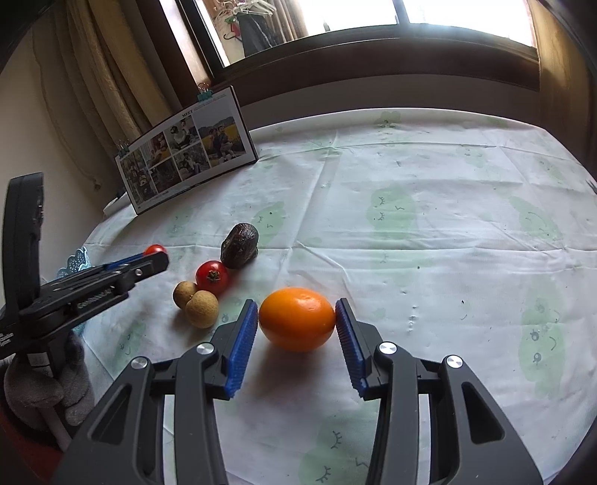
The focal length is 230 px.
Q: Edge to edge, how wide is the big orange fruit? A rough figure will do. Reply in plain English.
A: Side to side, the width of the big orange fruit is about 4 cm.
Q: What distance separates the big orange fruit from the camera? A rough figure will do. Reply in plain English.
A: Measured from the camera, the big orange fruit is 11 cm away.
